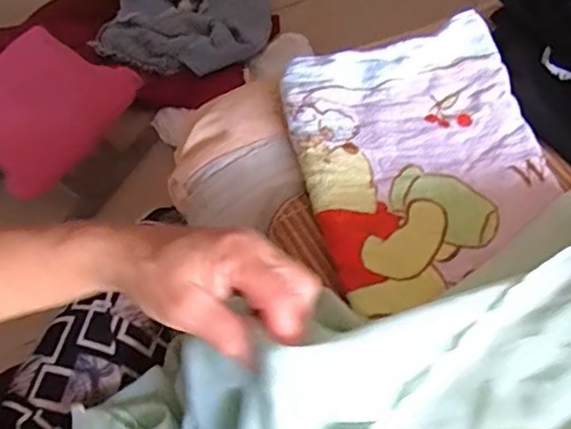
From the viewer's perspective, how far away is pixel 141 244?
304 millimetres

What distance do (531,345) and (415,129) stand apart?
223 mm

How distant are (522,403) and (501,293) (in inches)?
2.47

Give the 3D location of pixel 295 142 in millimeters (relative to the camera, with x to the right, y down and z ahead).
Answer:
(9, -60, 479)

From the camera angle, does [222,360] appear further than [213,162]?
No

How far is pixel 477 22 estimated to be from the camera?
0.505m

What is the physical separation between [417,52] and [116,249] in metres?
0.331

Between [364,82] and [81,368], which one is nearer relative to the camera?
[81,368]

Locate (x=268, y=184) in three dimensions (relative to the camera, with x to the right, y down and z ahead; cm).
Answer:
(-1.4, -2.5, 47.6)

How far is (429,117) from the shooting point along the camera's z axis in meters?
0.488

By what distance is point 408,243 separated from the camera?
1.417ft

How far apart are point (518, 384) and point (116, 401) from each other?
0.997 ft

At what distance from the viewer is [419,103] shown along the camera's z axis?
0.494m

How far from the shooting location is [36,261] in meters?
0.315

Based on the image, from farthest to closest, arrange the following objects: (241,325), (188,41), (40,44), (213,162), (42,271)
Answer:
(188,41) > (40,44) > (213,162) > (42,271) > (241,325)

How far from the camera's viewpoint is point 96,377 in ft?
1.509

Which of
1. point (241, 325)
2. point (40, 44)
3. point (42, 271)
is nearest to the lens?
point (241, 325)

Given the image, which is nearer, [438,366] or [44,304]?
[438,366]

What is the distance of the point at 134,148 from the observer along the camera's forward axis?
1.088 metres

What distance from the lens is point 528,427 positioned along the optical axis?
29.2 centimetres

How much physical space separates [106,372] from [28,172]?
0.640 meters

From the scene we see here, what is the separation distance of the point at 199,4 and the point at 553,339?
3.578ft

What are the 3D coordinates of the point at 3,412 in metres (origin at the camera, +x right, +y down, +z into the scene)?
(-0.219, 0.154, 0.440)
